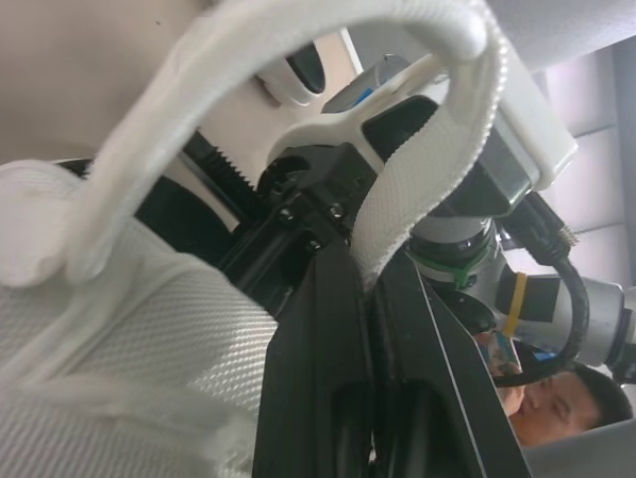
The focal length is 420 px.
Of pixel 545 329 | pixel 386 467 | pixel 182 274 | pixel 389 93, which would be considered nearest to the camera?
pixel 386 467

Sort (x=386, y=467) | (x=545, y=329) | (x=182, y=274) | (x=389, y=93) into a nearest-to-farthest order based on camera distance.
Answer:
(x=386, y=467), (x=182, y=274), (x=389, y=93), (x=545, y=329)

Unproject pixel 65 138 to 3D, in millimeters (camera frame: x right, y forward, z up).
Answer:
(-92, 153, 36)

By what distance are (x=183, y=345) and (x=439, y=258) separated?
222 mm

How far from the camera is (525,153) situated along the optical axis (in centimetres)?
10.8

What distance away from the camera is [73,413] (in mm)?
67

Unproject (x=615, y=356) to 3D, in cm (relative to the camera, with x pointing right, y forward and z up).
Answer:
(21.2, 29.9, -8.4)

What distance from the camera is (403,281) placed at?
0.070 m

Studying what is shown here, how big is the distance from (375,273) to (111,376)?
4.9cm

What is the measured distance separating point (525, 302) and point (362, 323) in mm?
291

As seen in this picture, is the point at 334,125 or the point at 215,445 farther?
the point at 334,125

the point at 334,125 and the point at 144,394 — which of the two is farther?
the point at 334,125

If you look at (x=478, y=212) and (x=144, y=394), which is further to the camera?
(x=478, y=212)

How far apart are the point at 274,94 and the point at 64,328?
0.917 ft

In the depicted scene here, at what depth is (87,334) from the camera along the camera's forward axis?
7.1 cm

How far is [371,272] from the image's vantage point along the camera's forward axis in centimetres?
7.5

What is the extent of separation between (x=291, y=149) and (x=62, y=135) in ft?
0.277

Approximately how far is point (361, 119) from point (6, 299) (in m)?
0.113

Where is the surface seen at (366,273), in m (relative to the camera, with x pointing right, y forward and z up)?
(0.009, 0.076, -0.006)

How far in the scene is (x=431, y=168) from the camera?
6.9 centimetres

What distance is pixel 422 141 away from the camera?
7.1cm

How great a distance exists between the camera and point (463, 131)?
0.218 feet

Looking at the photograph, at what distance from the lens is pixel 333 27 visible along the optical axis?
0.056 meters
